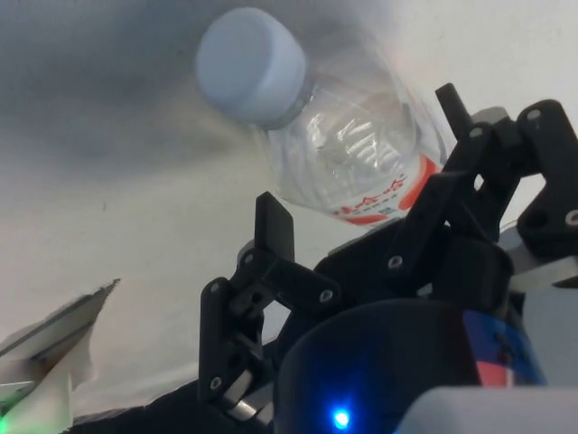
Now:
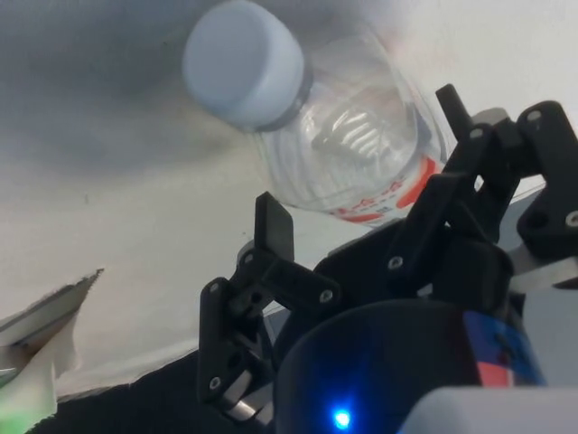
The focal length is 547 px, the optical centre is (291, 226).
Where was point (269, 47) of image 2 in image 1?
[272, 47]
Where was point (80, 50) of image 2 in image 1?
[101, 57]
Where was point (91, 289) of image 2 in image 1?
[107, 300]
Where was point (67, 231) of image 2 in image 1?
[86, 239]
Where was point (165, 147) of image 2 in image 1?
[179, 155]
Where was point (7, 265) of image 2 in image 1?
[28, 272]
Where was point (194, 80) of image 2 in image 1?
[204, 80]
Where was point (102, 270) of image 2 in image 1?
[119, 280]
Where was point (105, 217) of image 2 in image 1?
[122, 225]
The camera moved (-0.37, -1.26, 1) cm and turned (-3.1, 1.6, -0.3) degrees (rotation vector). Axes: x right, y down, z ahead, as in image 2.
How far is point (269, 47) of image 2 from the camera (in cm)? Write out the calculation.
Same point in image 1: (272, 47)
Lens distortion: small
Corrected for the turn = (272, 47) rotated by (3.1, -1.6, 0.3) degrees = (257, 13)
Disparity in y = 13 - 47 = -34 px
Pixels from centre = 13 - 226 = -213 px
Depth = (focal length × move down - pixels from centre × move ahead) / disparity = (547 × (-1.26) - (-213) × 1) / (-34) = (-689.22 - (-213)) / (-34) = -476.22 / (-34) = 14.0 cm
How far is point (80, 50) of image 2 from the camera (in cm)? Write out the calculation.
Same point in image 1: (101, 57)
Lens distortion: small
Corrected for the turn = (101, 57) rotated by (3.1, -1.6, 0.3) degrees = (81, 21)
Disparity in y = 21 - 50 = -29 px
Pixels from centre = 21 - 226 = -205 px
Depth = (focal length × move down - pixels from centre × move ahead) / disparity = (547 × (-1.26) - (-205) × 1) / (-29) = (-689.22 - (-205)) / (-29) = -484.22 / (-29) = 16.7 cm
